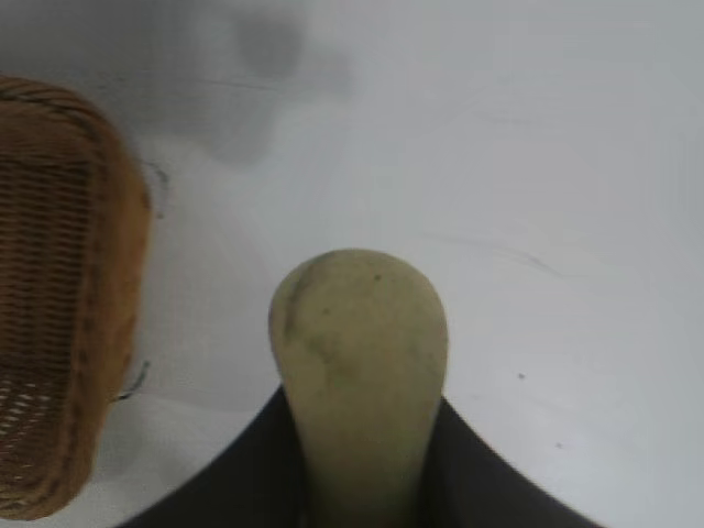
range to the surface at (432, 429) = 9cm
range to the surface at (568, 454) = 31cm
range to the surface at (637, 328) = 32cm
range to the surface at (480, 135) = 33cm
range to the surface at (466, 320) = 32cm
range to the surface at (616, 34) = 33cm
